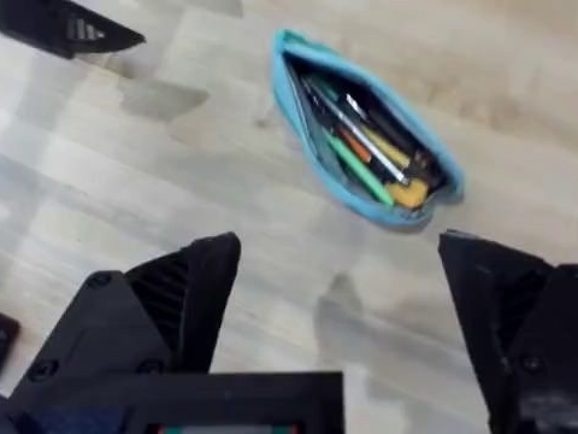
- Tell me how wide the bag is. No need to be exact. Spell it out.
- four inches
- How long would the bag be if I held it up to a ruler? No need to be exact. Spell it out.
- nine inches
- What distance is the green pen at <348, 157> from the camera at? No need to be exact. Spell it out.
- sixteen inches
